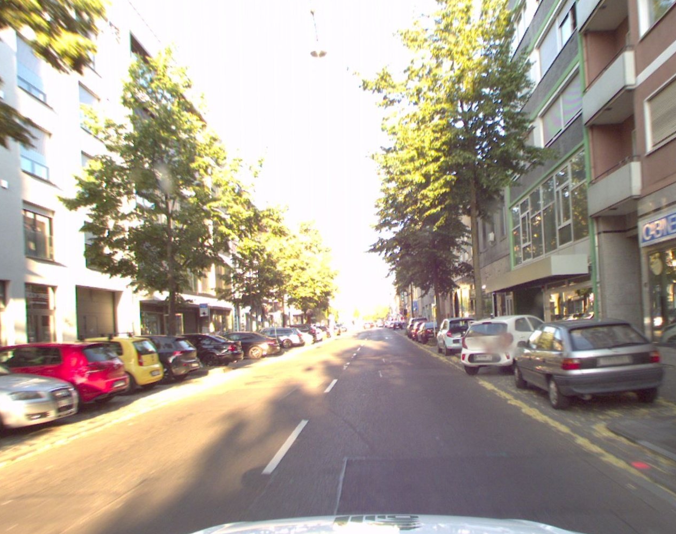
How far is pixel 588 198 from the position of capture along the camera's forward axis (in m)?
15.8

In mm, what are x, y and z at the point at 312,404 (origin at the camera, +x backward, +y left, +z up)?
(-9757, 472, -2598)

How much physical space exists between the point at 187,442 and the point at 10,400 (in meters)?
3.33

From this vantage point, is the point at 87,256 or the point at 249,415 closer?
the point at 249,415

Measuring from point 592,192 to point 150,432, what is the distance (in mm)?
13776

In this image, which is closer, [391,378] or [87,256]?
[391,378]

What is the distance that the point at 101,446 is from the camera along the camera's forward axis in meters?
7.43

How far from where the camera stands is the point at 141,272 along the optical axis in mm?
19565

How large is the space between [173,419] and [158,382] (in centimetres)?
585

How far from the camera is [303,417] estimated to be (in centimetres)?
826

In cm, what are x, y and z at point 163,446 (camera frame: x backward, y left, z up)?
(-707, 236, -243)

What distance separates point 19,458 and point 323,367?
12073 millimetres

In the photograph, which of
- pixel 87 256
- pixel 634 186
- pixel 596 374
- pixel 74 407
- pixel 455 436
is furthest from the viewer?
pixel 87 256

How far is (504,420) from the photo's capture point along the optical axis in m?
7.56

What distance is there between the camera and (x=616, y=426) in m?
6.26

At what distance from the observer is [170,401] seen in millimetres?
11996

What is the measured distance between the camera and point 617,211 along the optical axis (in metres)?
15.0

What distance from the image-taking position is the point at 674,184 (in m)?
11.6

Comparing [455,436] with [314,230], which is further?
[314,230]

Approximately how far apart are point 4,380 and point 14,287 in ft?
36.6

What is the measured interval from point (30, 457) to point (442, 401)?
6.57 metres

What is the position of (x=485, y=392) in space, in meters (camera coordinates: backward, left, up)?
(-10.41, -3.08, -2.58)

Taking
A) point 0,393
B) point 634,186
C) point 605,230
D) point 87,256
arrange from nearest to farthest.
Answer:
point 0,393, point 634,186, point 605,230, point 87,256
